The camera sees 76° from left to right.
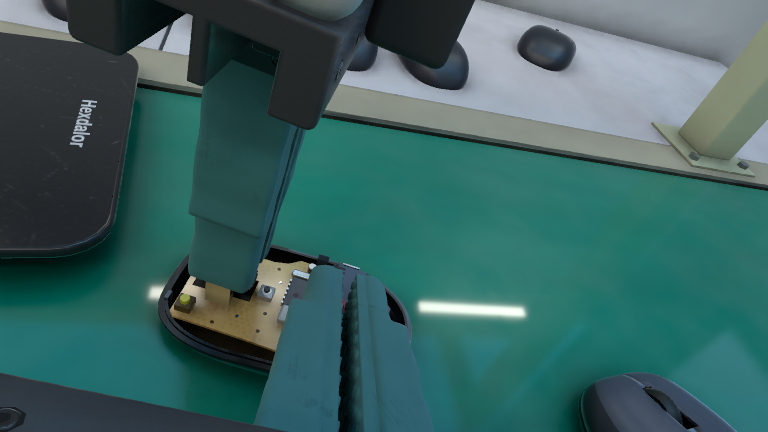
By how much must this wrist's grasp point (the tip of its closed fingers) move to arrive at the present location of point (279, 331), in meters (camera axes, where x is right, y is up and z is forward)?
(-0.027, -0.016, 0.017)

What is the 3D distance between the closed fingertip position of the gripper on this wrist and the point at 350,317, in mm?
25

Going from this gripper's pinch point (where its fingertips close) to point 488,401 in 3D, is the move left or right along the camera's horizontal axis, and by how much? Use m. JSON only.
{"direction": "right", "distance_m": 0.062}

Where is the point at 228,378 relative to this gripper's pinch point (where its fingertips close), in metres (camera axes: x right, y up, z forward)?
(-0.044, -0.032, 0.008)

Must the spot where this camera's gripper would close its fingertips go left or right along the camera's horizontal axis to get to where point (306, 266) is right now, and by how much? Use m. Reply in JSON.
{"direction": "left", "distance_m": 0.020}

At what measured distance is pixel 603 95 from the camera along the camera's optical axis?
1.727 ft

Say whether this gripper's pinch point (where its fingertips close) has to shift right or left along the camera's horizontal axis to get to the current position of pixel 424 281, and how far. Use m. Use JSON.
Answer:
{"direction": "right", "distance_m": 0.037}

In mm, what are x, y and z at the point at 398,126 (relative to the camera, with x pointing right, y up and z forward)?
(11, 66, 360)

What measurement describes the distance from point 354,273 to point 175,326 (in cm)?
7.7

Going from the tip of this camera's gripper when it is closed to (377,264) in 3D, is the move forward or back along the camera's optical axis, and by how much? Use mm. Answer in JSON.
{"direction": "forward", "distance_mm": 74}

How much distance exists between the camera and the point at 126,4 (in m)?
0.084

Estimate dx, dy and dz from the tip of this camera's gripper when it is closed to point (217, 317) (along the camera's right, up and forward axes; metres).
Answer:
(-0.051, -0.009, 0.014)

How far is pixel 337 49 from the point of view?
0.265 ft

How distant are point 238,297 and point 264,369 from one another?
4.1cm

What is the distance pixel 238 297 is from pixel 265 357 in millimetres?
32

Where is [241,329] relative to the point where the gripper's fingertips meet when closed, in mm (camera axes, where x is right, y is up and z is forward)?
(-41, -14, 13)

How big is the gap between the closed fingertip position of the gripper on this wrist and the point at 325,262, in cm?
5.1

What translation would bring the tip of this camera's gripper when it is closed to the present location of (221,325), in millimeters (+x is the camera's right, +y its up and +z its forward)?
(-48, -12, 12)

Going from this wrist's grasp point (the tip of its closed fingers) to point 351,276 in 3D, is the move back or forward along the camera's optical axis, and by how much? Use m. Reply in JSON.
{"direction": "forward", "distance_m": 0.040}

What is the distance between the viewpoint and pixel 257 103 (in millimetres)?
131
